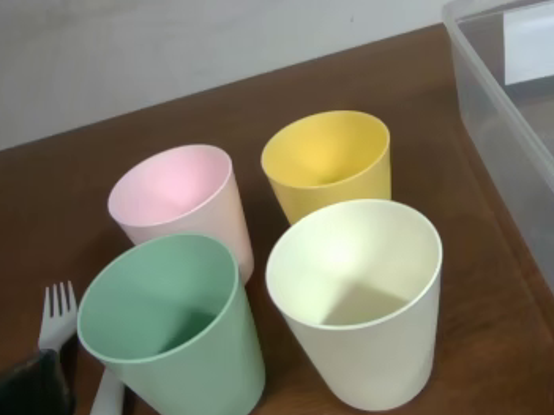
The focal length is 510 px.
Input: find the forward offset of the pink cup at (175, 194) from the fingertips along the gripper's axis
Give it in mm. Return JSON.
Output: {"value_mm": 234}
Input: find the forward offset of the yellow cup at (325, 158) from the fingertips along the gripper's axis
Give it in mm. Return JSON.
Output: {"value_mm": 243}
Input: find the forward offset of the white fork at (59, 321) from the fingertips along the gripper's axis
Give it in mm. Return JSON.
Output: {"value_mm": 203}
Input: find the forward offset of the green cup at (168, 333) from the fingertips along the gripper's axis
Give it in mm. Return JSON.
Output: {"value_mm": 156}
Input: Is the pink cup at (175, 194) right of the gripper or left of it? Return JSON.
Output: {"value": "left"}
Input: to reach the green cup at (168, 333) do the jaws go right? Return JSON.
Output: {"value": false}
